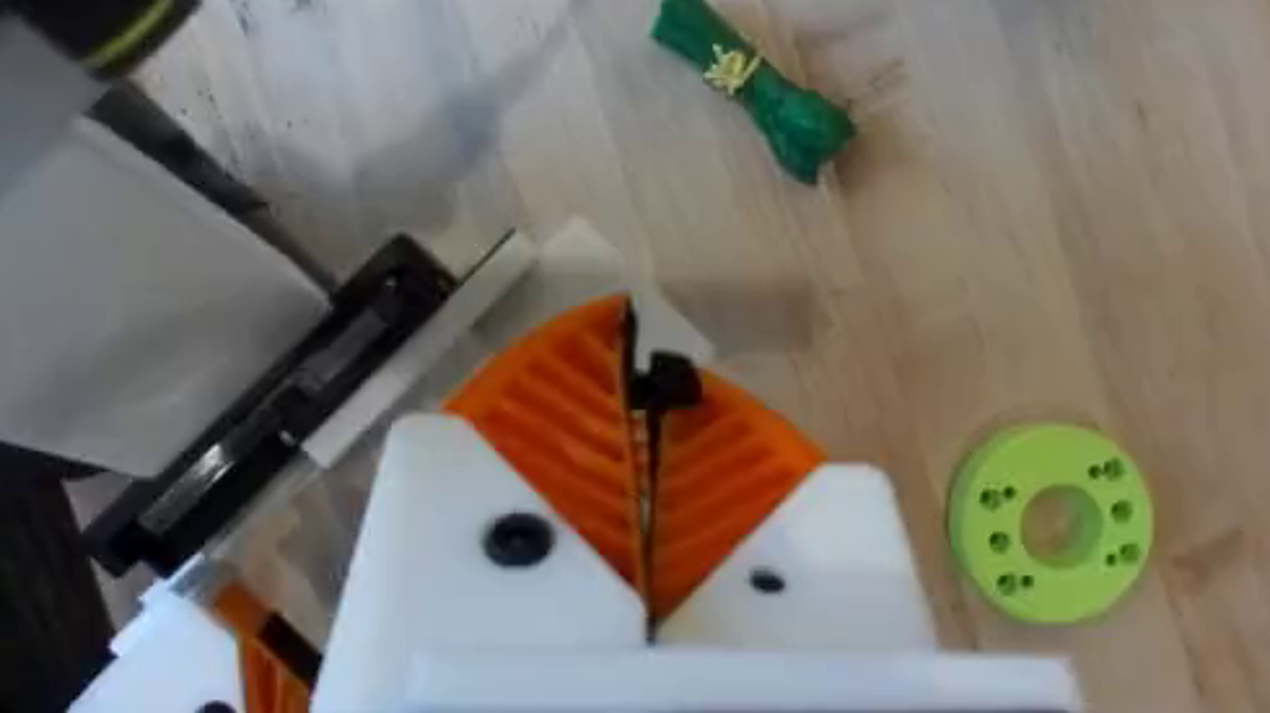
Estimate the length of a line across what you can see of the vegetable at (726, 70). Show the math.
Actual span ≈ 9.6 cm
Edges: (656, 16), (835, 156)
Apparent span = √((835 - 656)² + (156 - 16)²) = 227 px
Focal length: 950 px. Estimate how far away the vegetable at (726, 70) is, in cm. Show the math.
Distance from the camera = focal length · actual span / apparent span = 950 · 9.6 / 227 = 40.2 cm
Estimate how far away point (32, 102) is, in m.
0.135
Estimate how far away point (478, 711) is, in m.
0.108
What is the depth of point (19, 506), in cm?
112.8
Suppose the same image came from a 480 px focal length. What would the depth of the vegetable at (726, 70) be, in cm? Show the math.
Distance from the camera = focal length · actual span / apparent span = 480 · 9.6 / 227 = 20.3 cm
